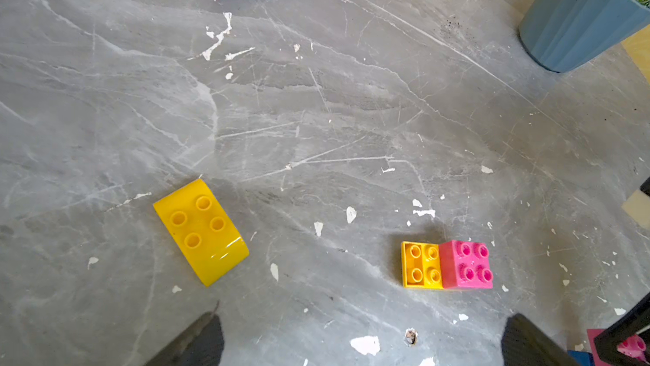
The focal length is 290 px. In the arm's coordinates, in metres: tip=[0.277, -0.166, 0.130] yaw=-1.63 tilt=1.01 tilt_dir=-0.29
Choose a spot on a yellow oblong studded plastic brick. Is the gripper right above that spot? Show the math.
Yellow oblong studded plastic brick: pixel (204, 231)
Where the gripper would land: (295, 331)
Gap right in the image ≈ -0.066 m
Gap up in the image ≈ 0.052 m
Image right, in the arm's axes = (cos(yaw), sin(yaw)) = (cos(-1.63), sin(-1.63)) = (-0.059, -0.998)
Image up, in the arm's axes = (-sin(yaw), cos(yaw)) = (0.998, -0.059)
Move = gap right × image right + gap up × image up = -0.066 × (-0.059, -0.998) + 0.052 × (0.998, -0.059) = (0.056, 0.063) m
Target = tip + move = (0.277, -0.166) + (0.056, 0.063) = (0.333, -0.103) m
Distance to move = √(0.056² + 0.063²) = 0.084 m
Lined up (within 0.02 m)? 0.084 ≥ 0.02, so no
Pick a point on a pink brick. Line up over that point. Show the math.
Pink brick: pixel (464, 257)
Where the gripper would land: (295, 331)
Gap right in the image ≈ 0.113 m
Gap up in the image ≈ 0.045 m
Image right, in the arm's axes = (cos(yaw), sin(yaw)) = (cos(-1.63), sin(-1.63)) = (-0.059, -0.998)
Image up, in the arm's axes = (-sin(yaw), cos(yaw)) = (0.998, -0.059)
Move = gap right × image right + gap up × image up = 0.113 × (-0.059, -0.998) + 0.045 × (0.998, -0.059) = (0.038, -0.115) m
Target = tip + move = (0.277, -0.166) + (0.038, -0.115) = (0.315, -0.281) m
Distance to move = √(0.038² + (-0.115)²) = 0.121 m
Lined up to begin with (within 0.02 m)? 0.121 ≥ 0.02, so no
